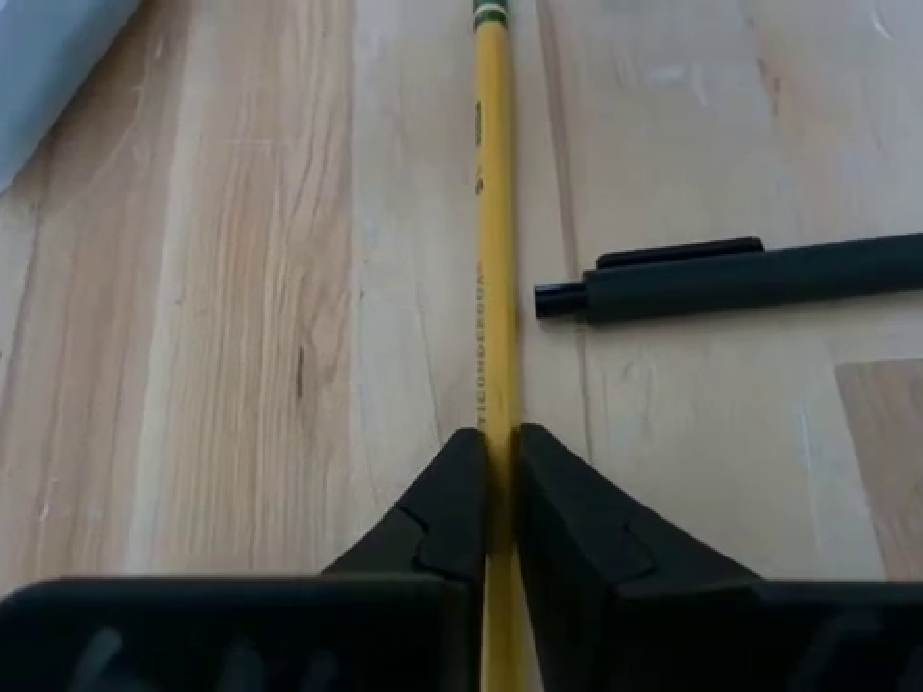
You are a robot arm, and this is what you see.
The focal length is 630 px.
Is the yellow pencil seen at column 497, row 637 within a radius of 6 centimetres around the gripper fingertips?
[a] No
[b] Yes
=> [b]
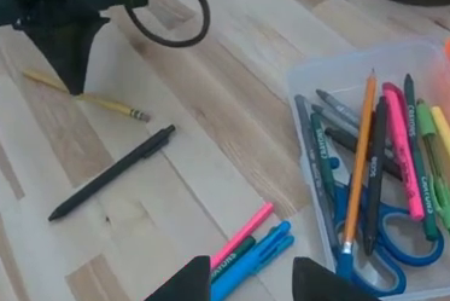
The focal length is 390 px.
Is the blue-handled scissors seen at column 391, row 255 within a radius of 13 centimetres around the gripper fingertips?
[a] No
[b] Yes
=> [a]
